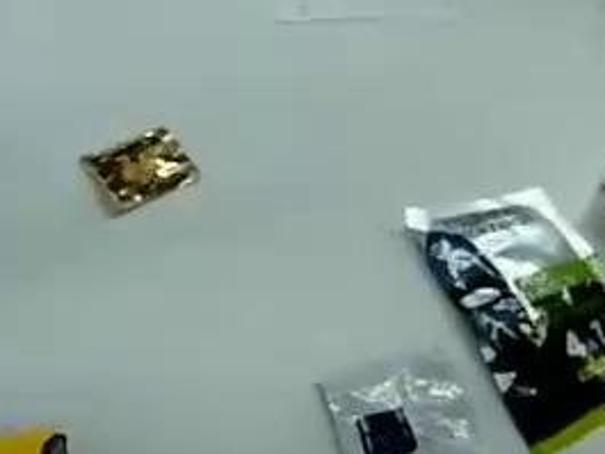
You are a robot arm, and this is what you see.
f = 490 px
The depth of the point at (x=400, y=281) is 25.4 centimetres.
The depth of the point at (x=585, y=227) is 29.7 centimetres.
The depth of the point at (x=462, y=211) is 29.4 centimetres.
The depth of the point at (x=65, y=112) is 33.4 centimetres.
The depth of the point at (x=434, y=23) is 50.9 centimetres.
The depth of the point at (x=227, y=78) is 38.0 centimetres.
